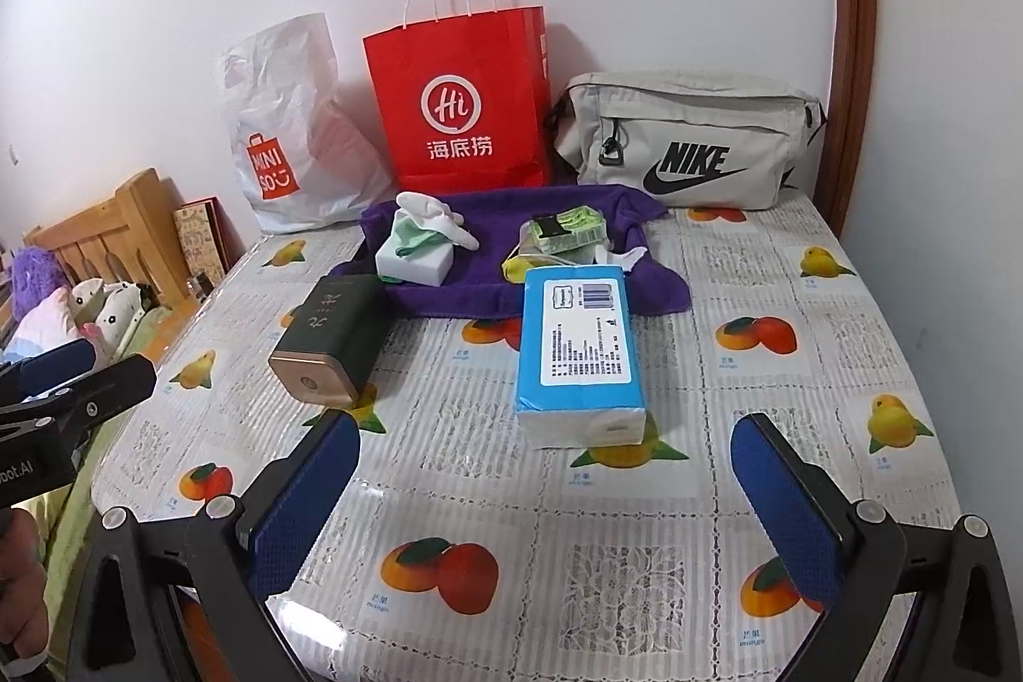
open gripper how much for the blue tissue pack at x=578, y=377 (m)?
0.085 m.
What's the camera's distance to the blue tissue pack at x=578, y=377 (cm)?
30.6 cm.
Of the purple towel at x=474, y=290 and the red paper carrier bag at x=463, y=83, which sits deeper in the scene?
The red paper carrier bag.
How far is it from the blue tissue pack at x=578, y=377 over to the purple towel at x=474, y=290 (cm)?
16.3 cm.
